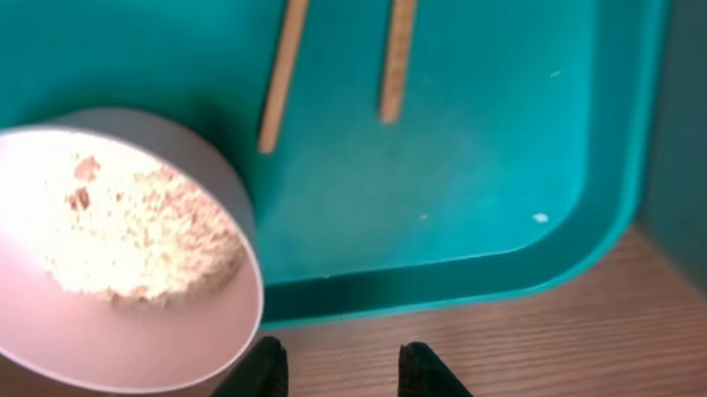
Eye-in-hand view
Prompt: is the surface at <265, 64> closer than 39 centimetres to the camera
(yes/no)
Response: Yes

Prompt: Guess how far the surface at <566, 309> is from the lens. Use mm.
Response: About 249 millimetres

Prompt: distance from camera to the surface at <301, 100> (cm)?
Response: About 18.9 centimetres

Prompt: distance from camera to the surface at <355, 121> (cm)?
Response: About 19.3 centimetres

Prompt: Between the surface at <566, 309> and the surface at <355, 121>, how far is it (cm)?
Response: About 14.5 centimetres

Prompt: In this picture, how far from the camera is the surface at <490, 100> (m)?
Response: About 0.188 metres

